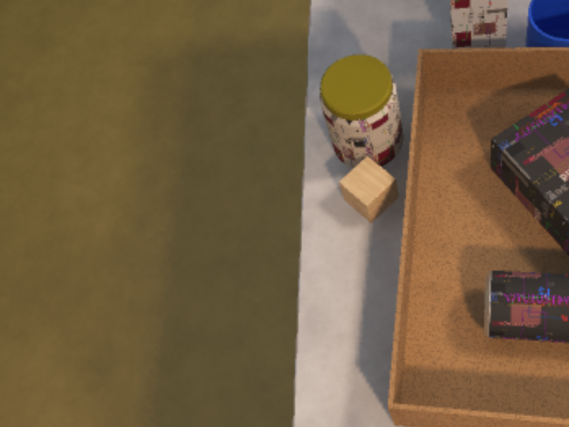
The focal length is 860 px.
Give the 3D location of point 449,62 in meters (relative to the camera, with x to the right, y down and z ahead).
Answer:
(0.183, -0.168, 0.962)

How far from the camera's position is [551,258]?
2.932 ft

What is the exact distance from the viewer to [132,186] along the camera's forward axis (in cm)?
199.2

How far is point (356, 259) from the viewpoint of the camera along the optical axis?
3.083 feet

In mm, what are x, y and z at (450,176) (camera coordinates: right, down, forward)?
(184, -41, 958)

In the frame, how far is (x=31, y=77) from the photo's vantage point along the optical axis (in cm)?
220.2

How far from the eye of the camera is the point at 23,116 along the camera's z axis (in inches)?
84.67

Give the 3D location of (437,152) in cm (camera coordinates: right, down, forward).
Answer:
(17.3, -6.9, 97.4)

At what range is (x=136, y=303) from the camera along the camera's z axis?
185.6 cm

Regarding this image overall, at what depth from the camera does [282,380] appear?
5.630ft

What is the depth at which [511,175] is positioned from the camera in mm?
905

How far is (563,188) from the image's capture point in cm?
85.5
